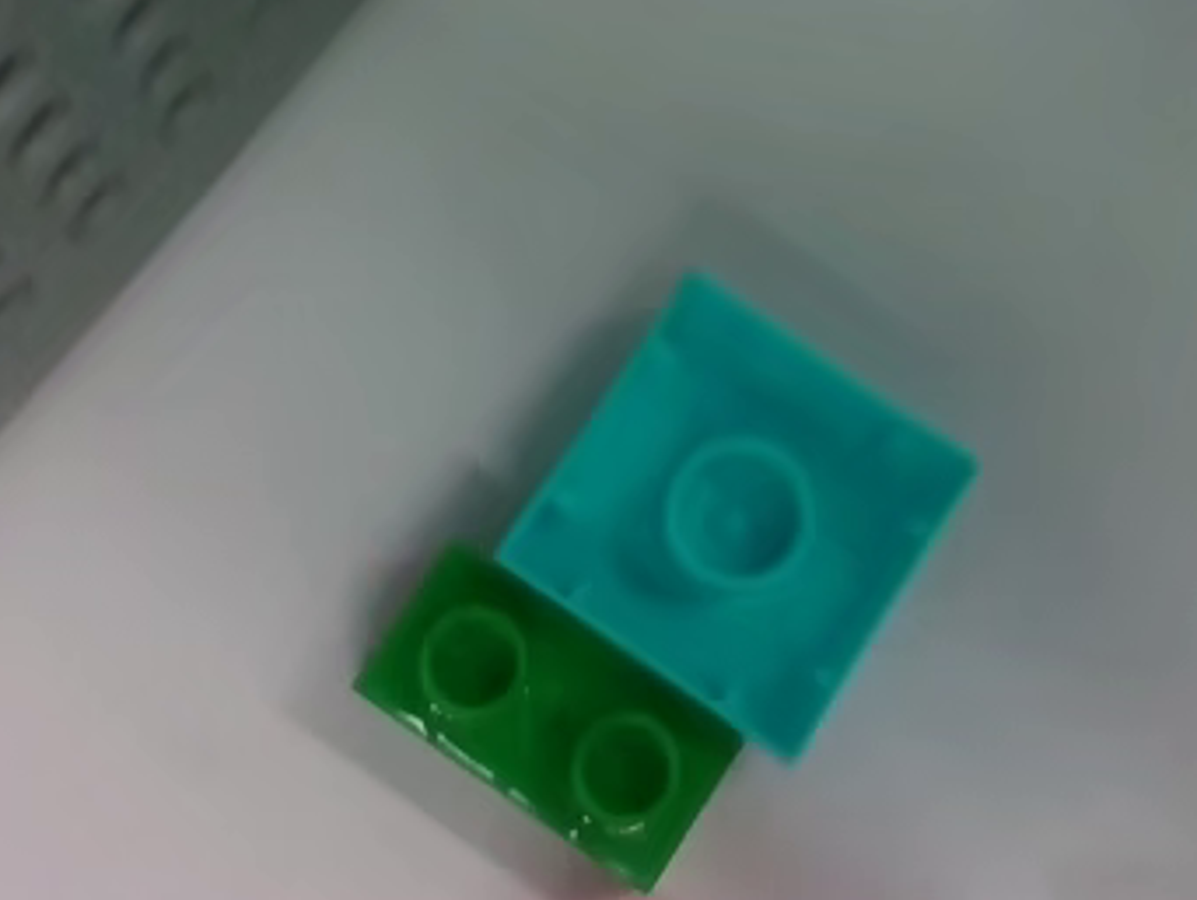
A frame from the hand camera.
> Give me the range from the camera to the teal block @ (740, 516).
Maybe 18.8 cm.
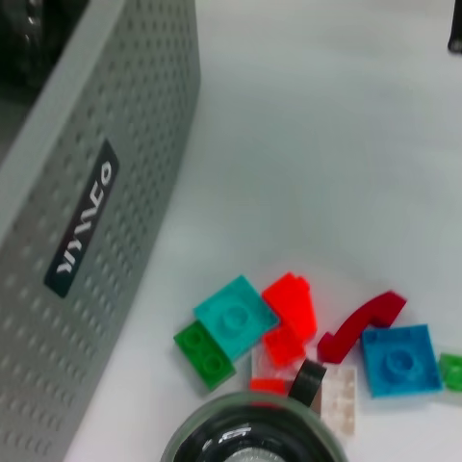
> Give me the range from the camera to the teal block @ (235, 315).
Maybe 28.9 cm.
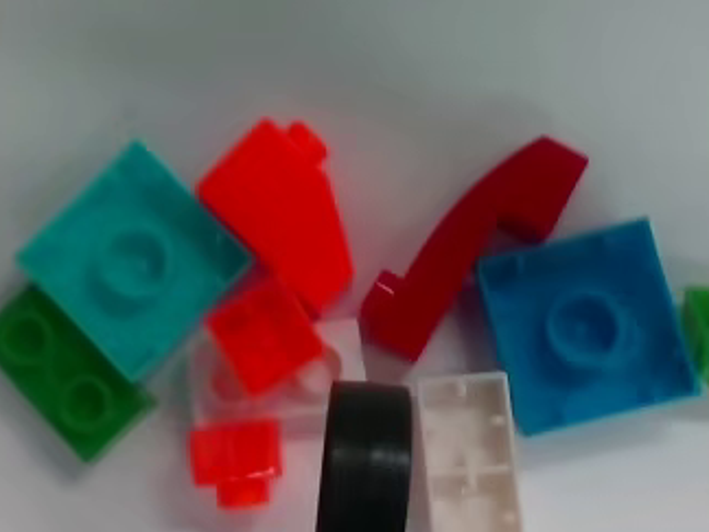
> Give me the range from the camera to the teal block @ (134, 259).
Maybe 24.1 cm.
